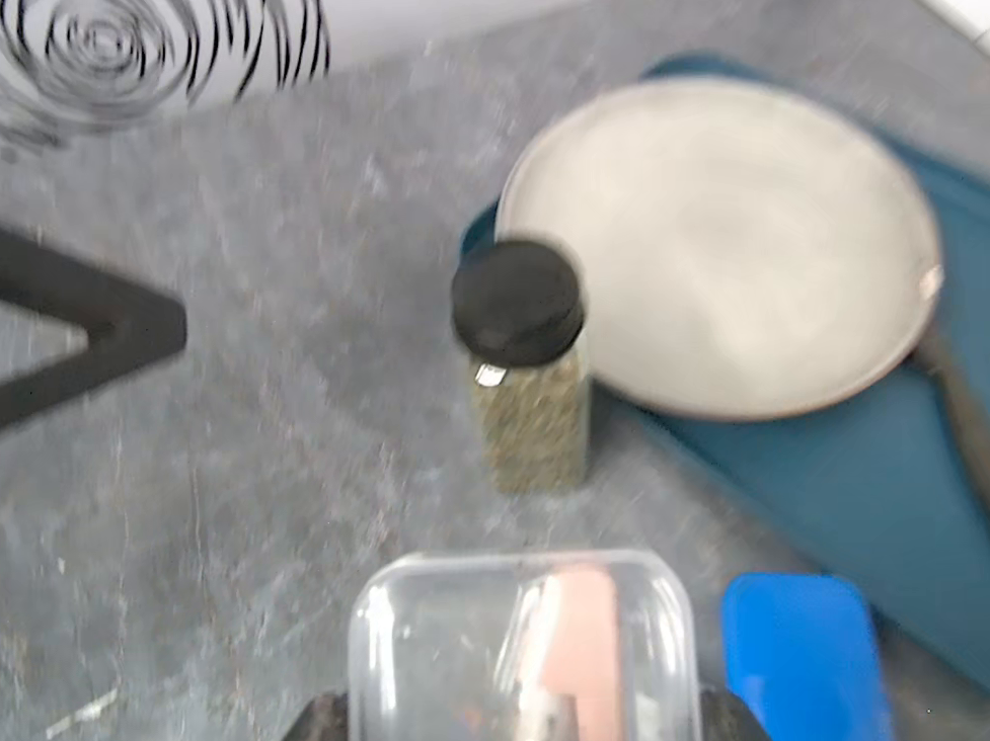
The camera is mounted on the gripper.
Operator: How broad is the spice jar? A rough figure will do.
Robot: That'd be about 38 mm.
